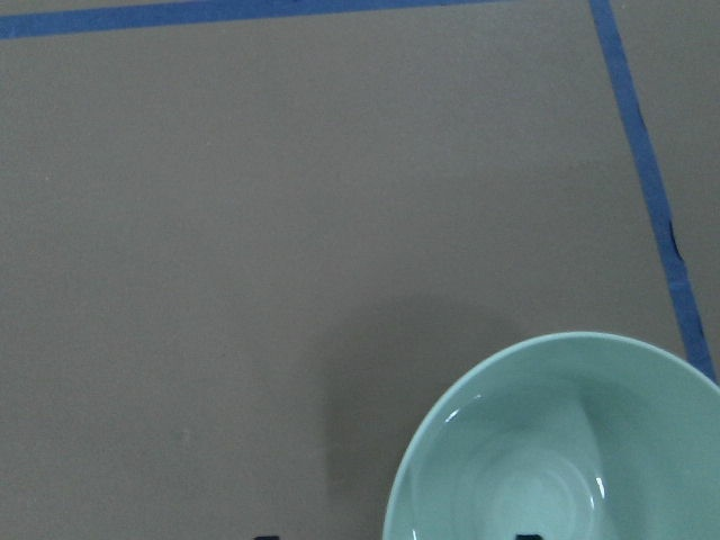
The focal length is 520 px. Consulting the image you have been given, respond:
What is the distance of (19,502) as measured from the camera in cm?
17.6

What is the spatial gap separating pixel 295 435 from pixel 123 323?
0.244 feet

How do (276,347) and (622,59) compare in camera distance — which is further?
(622,59)

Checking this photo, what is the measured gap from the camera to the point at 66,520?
0.177m

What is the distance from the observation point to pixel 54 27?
204mm

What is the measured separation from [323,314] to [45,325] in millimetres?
99

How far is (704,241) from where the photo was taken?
217 mm

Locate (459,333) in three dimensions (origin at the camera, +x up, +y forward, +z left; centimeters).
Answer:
(-2.4, 20.1, -3.8)

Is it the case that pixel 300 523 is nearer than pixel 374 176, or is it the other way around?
pixel 300 523

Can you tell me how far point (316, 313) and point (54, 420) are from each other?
0.322 ft

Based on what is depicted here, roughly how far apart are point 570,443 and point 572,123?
0.428 feet

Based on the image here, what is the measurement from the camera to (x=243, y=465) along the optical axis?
185mm

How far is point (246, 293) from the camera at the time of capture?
0.195 meters

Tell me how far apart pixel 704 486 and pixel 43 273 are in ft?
0.812

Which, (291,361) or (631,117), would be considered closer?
(291,361)

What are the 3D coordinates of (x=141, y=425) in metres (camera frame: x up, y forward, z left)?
(-0.054, 0.184, 0.077)

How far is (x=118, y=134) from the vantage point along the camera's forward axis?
200mm

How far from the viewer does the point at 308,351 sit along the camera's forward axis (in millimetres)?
194

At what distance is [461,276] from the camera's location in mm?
205

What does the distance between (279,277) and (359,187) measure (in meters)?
0.047

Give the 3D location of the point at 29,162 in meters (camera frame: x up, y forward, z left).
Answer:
(0.041, 0.195, 0.123)
